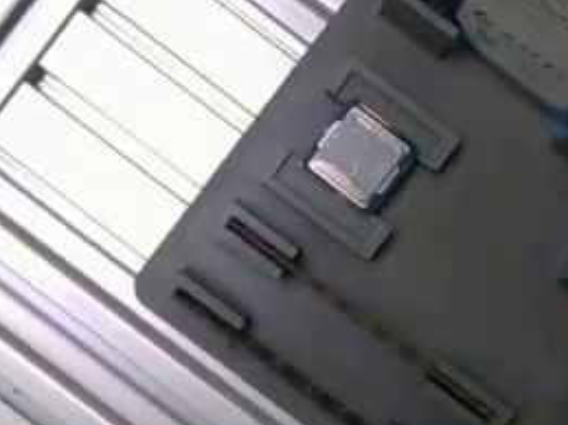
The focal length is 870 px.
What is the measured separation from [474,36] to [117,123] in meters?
0.16

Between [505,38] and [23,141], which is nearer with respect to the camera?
[505,38]

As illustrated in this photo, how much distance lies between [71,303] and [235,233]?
86mm

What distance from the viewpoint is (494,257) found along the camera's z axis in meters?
0.37

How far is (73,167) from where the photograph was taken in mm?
383

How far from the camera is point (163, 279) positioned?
37.1cm

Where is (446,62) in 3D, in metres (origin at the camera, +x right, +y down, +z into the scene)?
(0.070, -0.064, 0.372)

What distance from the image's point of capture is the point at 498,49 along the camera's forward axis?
345mm

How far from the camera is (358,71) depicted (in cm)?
36.3

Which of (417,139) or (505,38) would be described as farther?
(417,139)

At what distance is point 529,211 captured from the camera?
0.37 metres

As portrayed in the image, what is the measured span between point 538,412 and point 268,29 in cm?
20.3

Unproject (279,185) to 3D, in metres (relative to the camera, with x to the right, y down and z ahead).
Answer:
(-0.002, -0.011, 0.362)

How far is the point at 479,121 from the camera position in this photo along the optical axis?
0.37 metres

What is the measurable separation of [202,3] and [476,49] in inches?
4.72

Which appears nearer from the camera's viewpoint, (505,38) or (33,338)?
(505,38)

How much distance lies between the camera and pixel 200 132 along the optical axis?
38.1 centimetres

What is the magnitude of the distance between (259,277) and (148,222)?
0.06m

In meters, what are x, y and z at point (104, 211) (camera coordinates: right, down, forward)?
(-0.078, 0.000, 0.381)

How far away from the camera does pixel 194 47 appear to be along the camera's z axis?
383 mm

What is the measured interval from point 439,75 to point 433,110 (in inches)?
0.60
